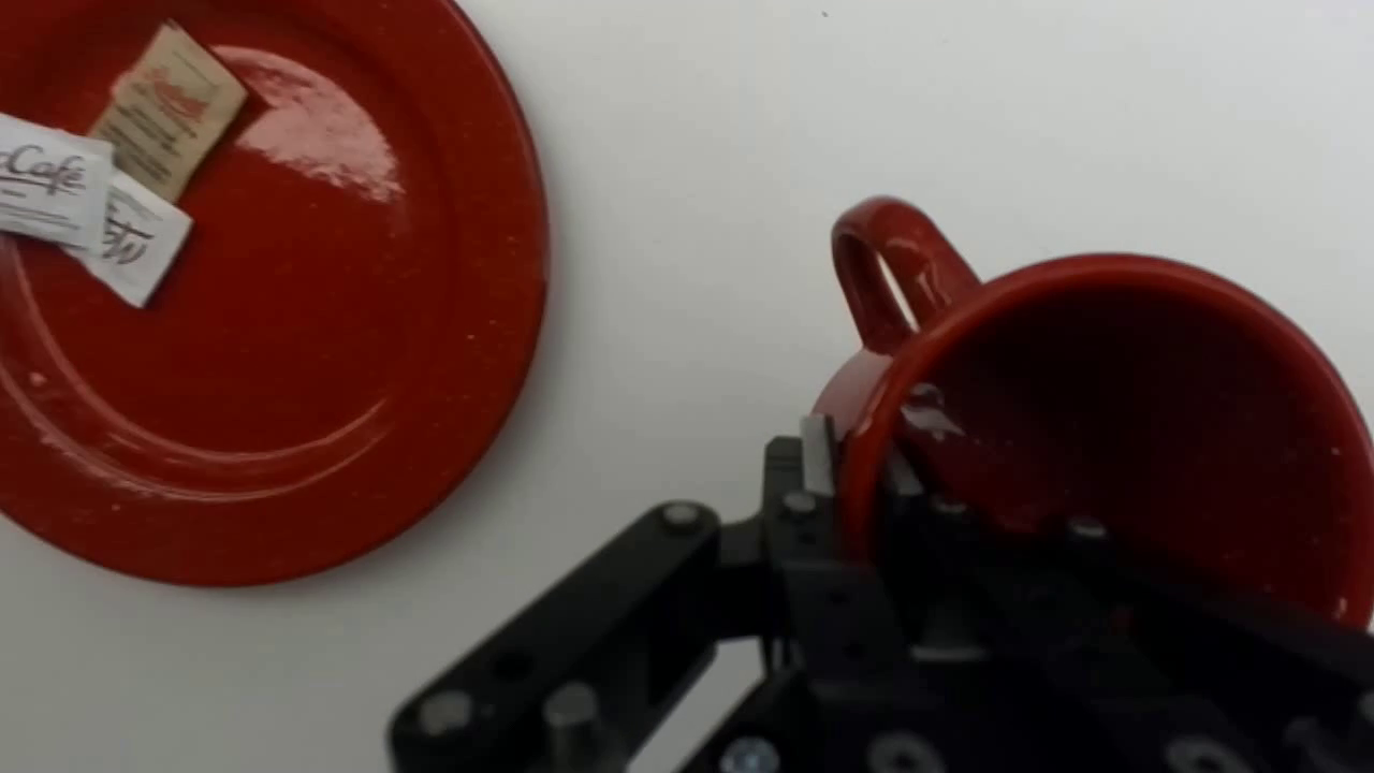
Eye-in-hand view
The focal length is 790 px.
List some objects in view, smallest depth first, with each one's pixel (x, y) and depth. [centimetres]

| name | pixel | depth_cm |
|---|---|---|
| white sugar packet | [55, 183] | 29.3 |
| brown sugar packet | [161, 119] | 29.9 |
| white sugar packet | [144, 233] | 30.3 |
| red plate | [348, 319] | 31.1 |

